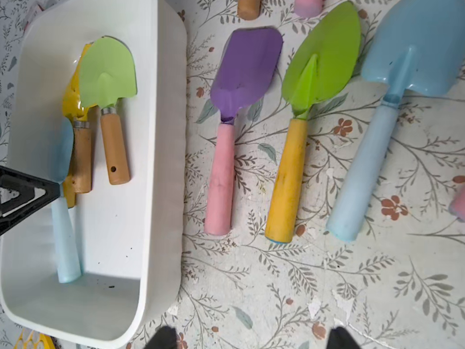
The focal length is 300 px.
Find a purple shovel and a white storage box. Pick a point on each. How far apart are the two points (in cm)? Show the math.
Purple shovel: pixel (251, 53), depth ≈ 29.7 cm
White storage box: pixel (127, 218), depth ≈ 36.7 cm
Gap across the image ≈ 22.3 cm
Depth gap = 36.7 - 29.7 = 7.0 cm
Distance = sqrt(gap across the image^2 + depth gap^2) = sqrt(22.3^2 + 7.0^2) = 23.4 cm
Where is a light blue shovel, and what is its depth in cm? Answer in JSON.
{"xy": [426, 31], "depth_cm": 22.9}
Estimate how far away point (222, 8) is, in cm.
34.0
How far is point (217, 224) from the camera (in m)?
0.287
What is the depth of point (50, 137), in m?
0.414
